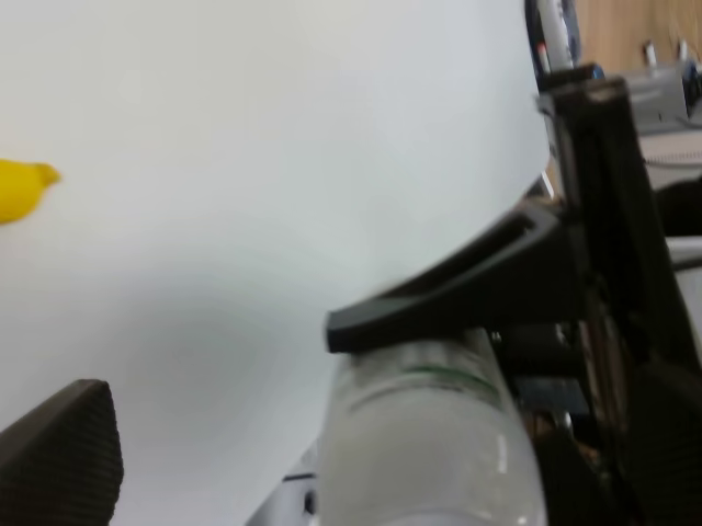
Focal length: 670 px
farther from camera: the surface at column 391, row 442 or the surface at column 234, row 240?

The surface at column 234, row 240

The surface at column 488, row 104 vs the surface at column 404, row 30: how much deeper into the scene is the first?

12.7 centimeters

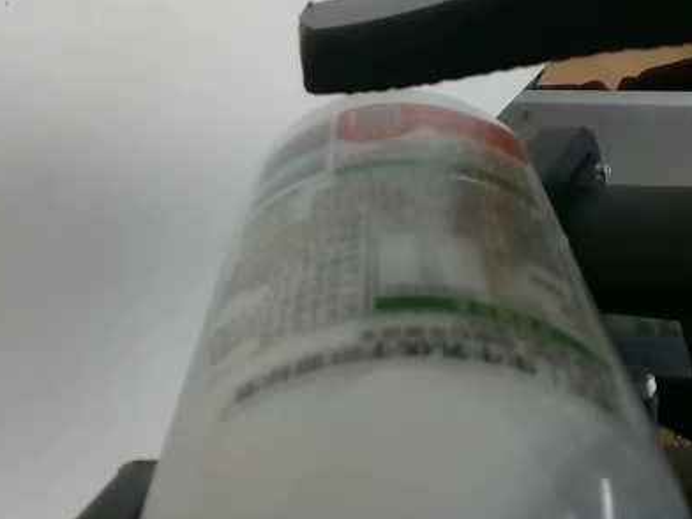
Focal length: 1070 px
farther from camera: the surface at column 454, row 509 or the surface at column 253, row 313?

The surface at column 253, row 313

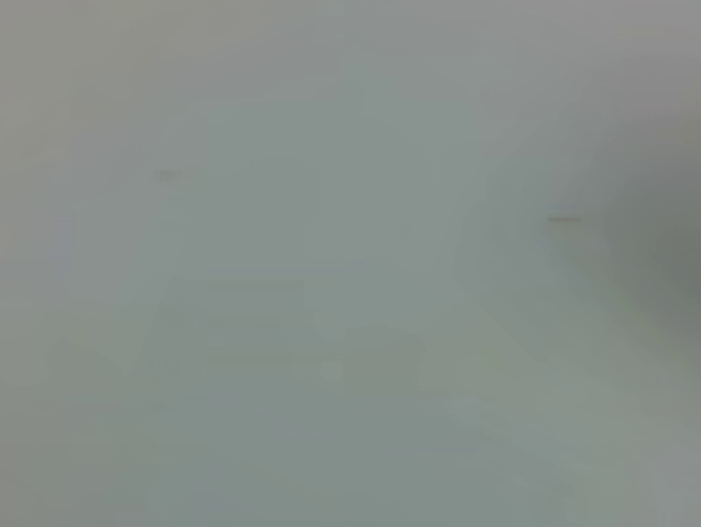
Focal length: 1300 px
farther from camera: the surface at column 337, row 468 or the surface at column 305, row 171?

The surface at column 305, row 171

